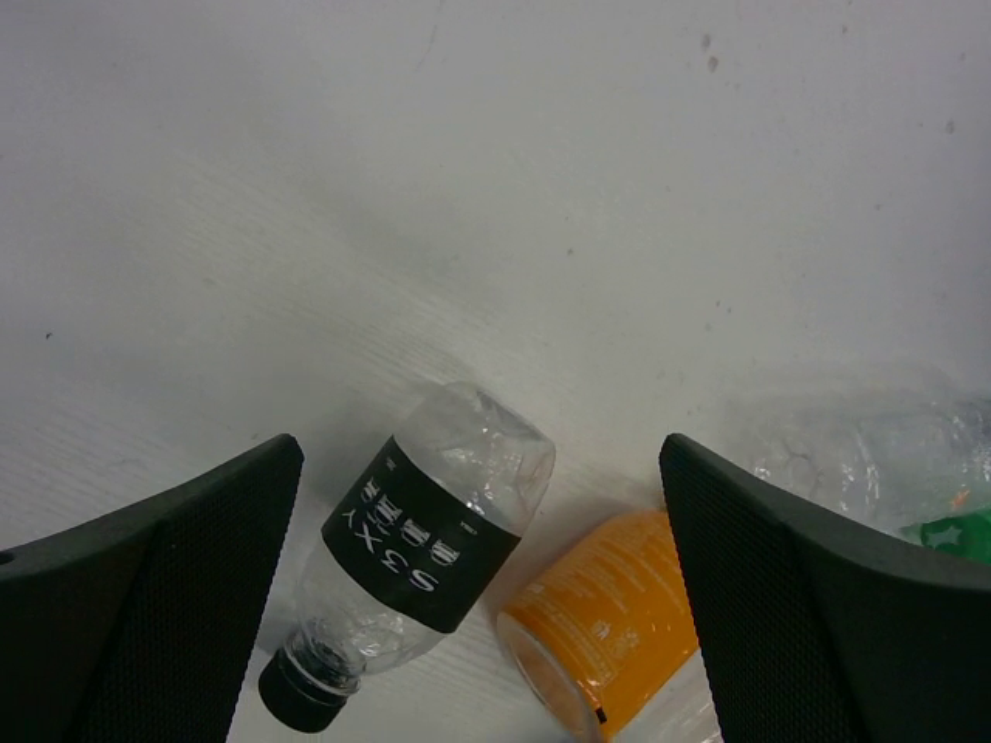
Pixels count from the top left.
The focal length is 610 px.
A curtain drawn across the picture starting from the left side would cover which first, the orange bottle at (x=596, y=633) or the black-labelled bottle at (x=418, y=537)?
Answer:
The black-labelled bottle.
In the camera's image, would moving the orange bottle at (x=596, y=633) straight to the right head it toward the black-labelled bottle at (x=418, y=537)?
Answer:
No.
